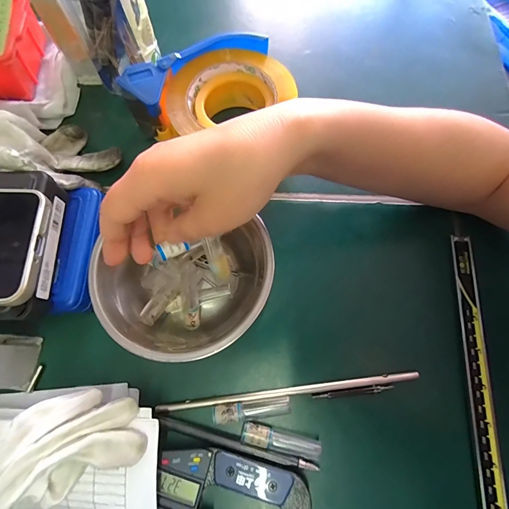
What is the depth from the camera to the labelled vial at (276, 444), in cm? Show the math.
Opposite edges: (241, 431), (321, 451)
Actual span across the view: about 6.0 cm
Span in pixels = sqrt((321 - 241)^2 + (451 - 431)^2) = 82 px
Focal length: about 310 px
Depth = focal length * actual span / span in pixels = 310 * 6.0 / 82 = 22.7 cm
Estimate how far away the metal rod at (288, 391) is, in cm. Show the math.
Opposite edges: (154, 411), (419, 376)
Actual span across the view: about 20.5 cm
Span in pixels = sqrt((419 - 154)^2 + (411 - 376)^2) = 267 px
Depth = focal length * actual span / span in pixels = 310 * 20.5 / 267 = 23.8 cm
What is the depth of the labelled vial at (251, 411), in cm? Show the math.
Opposite edges: (212, 416), (289, 406)
Actual span across the view: about 5.8 cm
Span in pixels = sqrt((289 - 212)^2 + (416 - 406)^2) = 78 px
Depth = focal length * actual span / span in pixels = 310 * 5.8 / 78 = 23.1 cm
